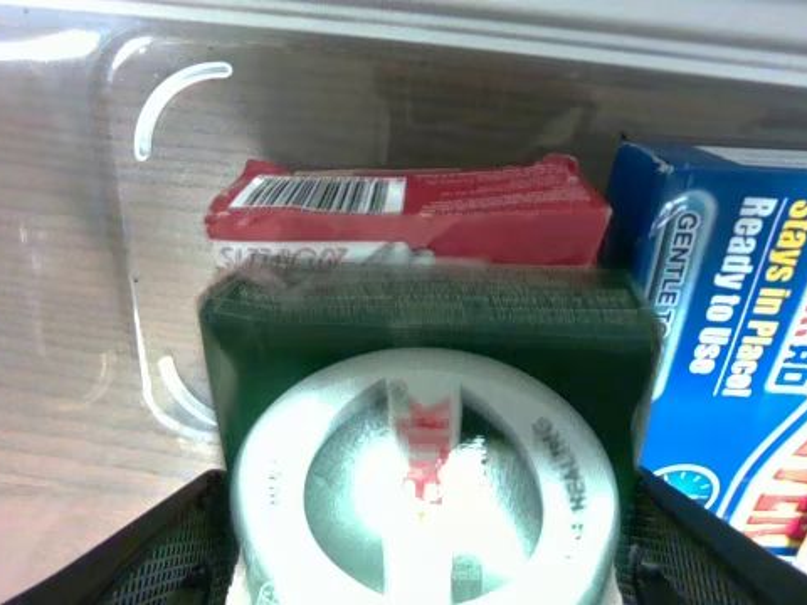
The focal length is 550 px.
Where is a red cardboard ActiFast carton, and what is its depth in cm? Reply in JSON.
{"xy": [518, 215], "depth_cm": 8.9}
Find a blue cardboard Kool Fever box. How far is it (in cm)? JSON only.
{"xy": [780, 242], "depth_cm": 9.3}
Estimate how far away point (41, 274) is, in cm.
14.1
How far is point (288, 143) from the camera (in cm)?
12.3
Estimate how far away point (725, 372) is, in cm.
10.6
